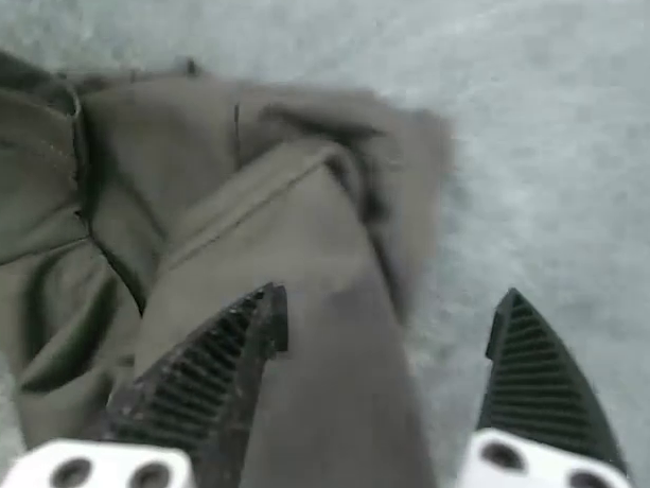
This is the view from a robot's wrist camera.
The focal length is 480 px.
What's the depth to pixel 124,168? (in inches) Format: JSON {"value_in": 6.6}
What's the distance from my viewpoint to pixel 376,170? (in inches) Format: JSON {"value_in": 6.6}
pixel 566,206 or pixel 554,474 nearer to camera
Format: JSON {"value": "pixel 554,474"}
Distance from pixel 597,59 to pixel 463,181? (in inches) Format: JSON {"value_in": 2.4}
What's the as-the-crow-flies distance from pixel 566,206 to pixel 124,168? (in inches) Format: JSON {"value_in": 6.2}
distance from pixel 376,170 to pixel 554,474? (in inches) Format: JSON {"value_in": 4.5}
